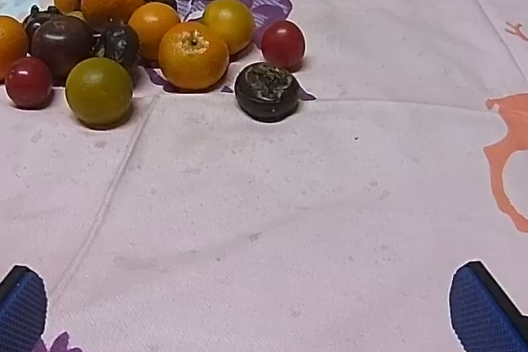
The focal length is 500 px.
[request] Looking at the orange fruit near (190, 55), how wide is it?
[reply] About 1.6 in
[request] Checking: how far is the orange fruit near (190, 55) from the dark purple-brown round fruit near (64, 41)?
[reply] About 3.2 in
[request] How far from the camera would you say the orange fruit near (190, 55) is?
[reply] About 11.4 in
